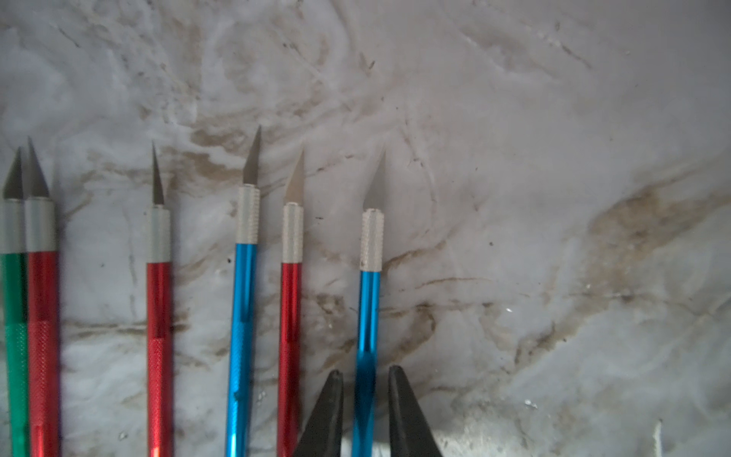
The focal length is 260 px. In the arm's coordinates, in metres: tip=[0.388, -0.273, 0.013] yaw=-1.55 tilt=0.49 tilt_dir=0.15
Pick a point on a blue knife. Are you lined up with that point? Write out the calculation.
Blue knife: at (371, 301)
Going straight down, the gripper lands at: (361, 382)
Offset right in the image ≈ 0.004 m
Offset up in the image ≈ 0.028 m
Image right, in the arm's axes = (cos(yaw), sin(yaw)) = (cos(-1.55), sin(-1.55)) = (0.021, -1.000)
Image up, in the arm's axes = (-sin(yaw), cos(yaw)) = (1.000, 0.021)
Move = offset right × image right + offset up × image up = 0.004 × (0.021, -1.000) + 0.028 × (1.000, 0.021) = (0.028, -0.003) m
New position = tip + move = (0.388, -0.273) + (0.028, -0.003) = (0.416, -0.276) m
Length of the move = √(0.028² + (-0.003)²) = 0.028 m
Lined up (within 0.02 m)? 0.028 ≥ 0.02, so no
